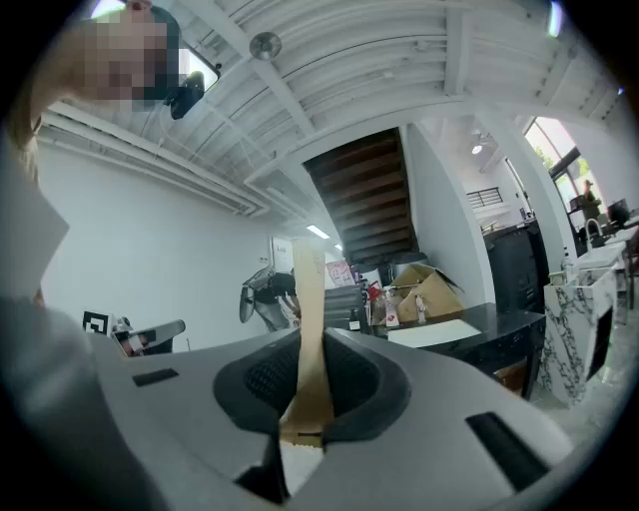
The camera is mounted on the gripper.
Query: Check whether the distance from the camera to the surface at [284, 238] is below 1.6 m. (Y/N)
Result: N
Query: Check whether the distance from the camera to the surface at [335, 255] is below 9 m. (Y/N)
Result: Y
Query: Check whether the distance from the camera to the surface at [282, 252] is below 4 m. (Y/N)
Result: Y
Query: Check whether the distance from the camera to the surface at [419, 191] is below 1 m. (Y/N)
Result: N
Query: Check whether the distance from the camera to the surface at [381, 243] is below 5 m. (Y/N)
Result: Y
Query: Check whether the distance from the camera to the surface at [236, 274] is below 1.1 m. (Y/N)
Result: N
